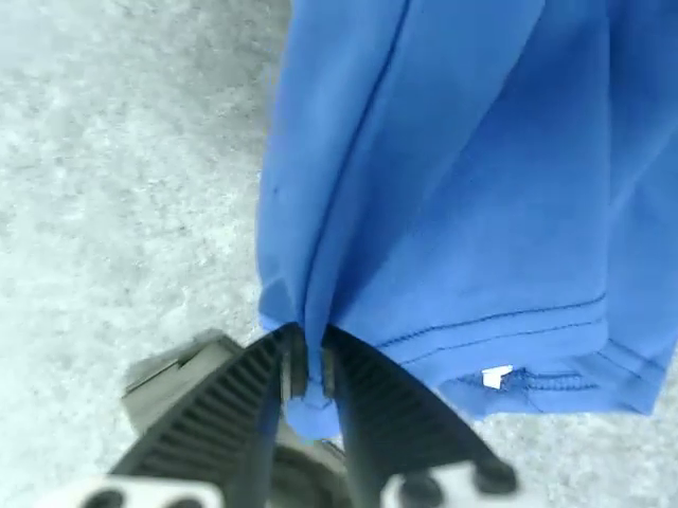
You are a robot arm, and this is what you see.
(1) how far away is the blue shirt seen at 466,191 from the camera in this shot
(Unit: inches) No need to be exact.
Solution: 6 inches.
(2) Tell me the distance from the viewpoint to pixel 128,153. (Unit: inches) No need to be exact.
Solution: 8 inches.
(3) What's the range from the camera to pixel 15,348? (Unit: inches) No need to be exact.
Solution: 10 inches.
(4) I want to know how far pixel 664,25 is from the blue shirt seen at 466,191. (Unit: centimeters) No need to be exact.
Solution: 7 centimeters.
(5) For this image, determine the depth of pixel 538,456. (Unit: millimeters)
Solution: 213 millimeters.
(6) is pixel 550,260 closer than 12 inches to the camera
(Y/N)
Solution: Y.
